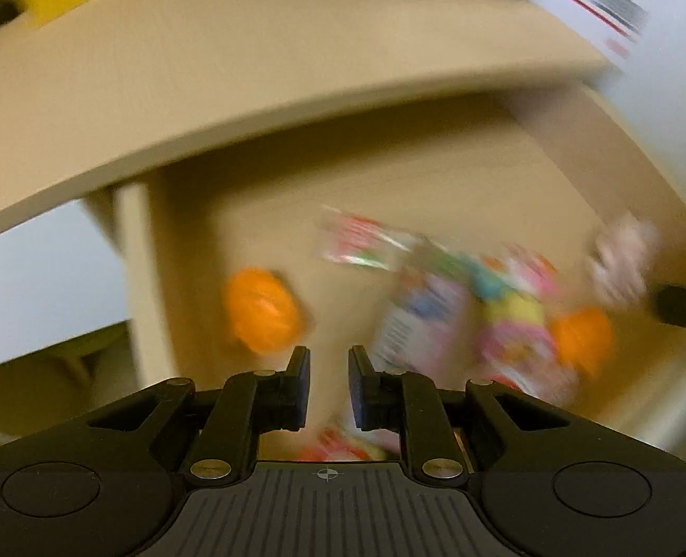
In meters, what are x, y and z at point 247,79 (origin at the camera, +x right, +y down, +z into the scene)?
(-0.066, -0.137, 0.241)

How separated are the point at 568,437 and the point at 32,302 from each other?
39.5cm

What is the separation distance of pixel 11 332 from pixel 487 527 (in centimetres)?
46.1

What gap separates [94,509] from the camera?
0.044 metres

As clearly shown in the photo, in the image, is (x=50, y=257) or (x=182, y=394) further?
(x=50, y=257)

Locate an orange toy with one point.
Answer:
[262,310]

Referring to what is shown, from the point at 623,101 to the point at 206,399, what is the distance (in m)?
0.429

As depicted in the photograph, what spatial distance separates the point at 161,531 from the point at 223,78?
0.272 metres

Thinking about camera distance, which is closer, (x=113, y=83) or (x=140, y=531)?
(x=140, y=531)

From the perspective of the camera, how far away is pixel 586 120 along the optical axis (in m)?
0.326

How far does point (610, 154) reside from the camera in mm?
315

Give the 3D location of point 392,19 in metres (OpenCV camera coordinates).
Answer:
(0.046, -0.227, 0.289)

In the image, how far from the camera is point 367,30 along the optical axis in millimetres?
278

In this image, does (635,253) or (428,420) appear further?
(635,253)

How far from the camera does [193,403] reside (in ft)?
0.283

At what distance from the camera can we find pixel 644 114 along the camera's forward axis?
10.63 inches

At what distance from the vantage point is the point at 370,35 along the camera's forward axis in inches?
10.81

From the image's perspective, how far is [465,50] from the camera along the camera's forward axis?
270 millimetres
